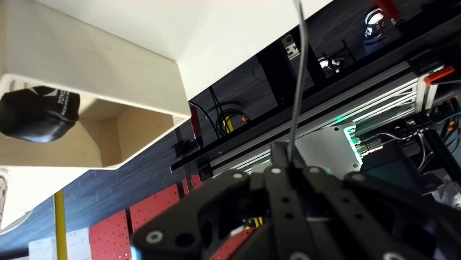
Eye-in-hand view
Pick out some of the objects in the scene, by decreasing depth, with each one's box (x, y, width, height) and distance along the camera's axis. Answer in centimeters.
- red perforated panel: [89, 210, 42, 50]; 465.8 cm
- red perforated panel: [130, 184, 49, 47]; 438.8 cm
- yellow pole: [54, 189, 13, 71]; 188.5 cm
- red perforated panel: [182, 175, 20, 20]; 67.6 cm
- beige storage bin: [0, 0, 190, 169]; 19.5 cm

